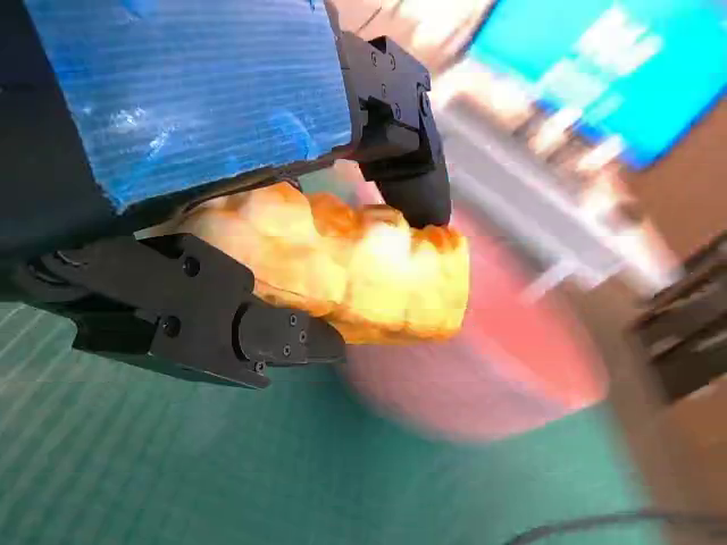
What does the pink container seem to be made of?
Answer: It looks like it is made of plastic.
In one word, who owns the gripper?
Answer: Unknown; the photo can't show that.
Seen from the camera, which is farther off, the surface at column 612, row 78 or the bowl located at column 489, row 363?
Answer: The surface at column 612, row 78
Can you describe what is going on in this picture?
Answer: A black gripper is holding a lumpy, yellow-orange item that looks like bread. Behind it are a blurry pink, rounded container and a green surface. The background is streaked with motion blur, with a bright blue area near the top right.
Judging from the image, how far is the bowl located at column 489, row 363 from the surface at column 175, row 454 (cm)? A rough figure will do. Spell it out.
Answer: Fifteen centimetres
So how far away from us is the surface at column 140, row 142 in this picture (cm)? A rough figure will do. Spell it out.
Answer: Five centimetres
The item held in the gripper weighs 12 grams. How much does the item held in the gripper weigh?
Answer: 12 grams
